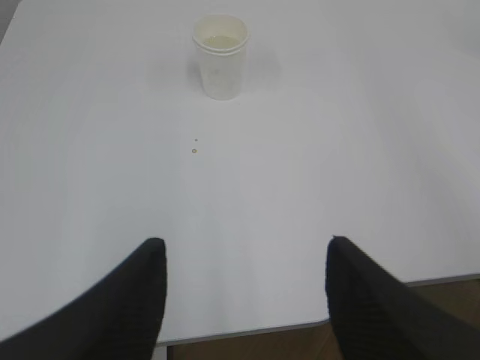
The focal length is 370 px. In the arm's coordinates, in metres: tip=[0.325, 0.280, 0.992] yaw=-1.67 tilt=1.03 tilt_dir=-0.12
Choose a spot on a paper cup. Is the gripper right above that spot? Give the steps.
Paper cup: pixel (220, 57)
Where the gripper would land: below the picture
Offset right in the picture ≈ -0.021 m
Offset up in the picture ≈ 0.319 m
Picture right, in the arm's axes = (cos(yaw), sin(yaw)) = (cos(-1.67), sin(-1.67)) = (-0.099, -0.995)
Picture up, in the arm's axes = (-sin(yaw), cos(yaw)) = (0.995, -0.099)
Move = offset right × picture right + offset up × picture up = -0.021 × (-0.099, -0.995) + 0.319 × (0.995, -0.099) = (0.319, -0.011) m
Goal = tip + move = (0.325, 0.280) + (0.319, -0.011) = (0.644, 0.269) m
Distance to move = √(0.319² + (-0.011)²) = 0.319 m
Lined up (within 0.02 m)? 0.319 ≥ 0.02, so no
